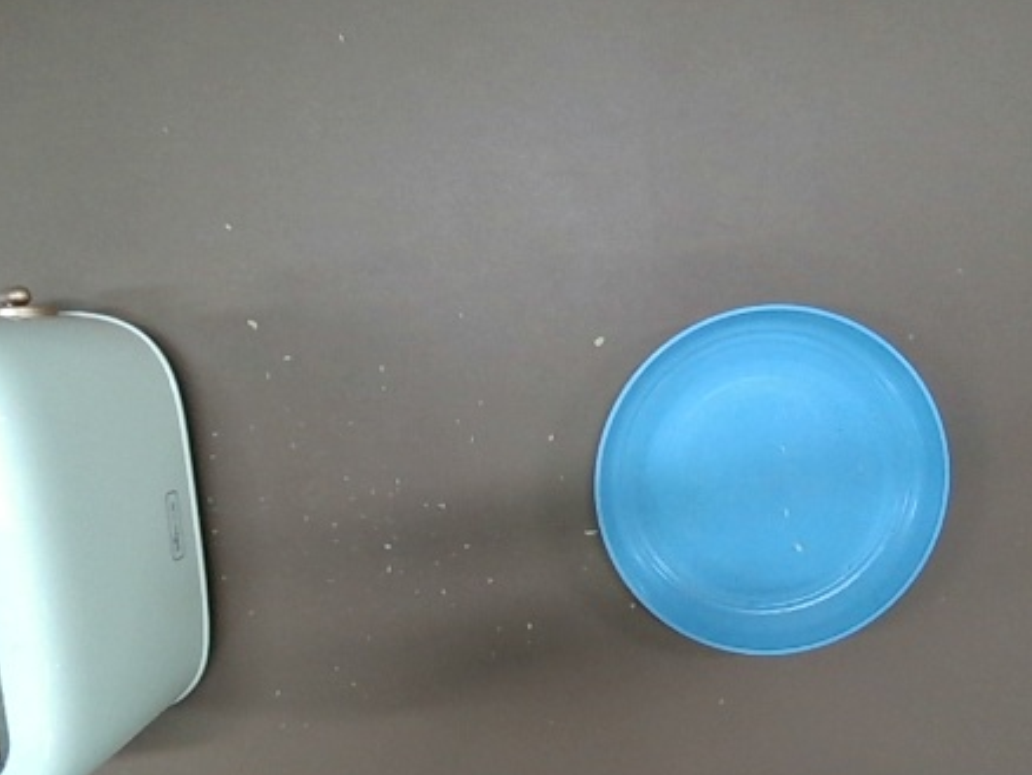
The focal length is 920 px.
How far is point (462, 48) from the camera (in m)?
0.493
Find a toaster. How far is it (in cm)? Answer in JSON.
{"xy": [36, 415], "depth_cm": 37.9}
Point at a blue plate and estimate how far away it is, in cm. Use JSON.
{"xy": [776, 462], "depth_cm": 52.5}
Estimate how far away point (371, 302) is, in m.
0.515
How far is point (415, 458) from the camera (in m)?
0.529
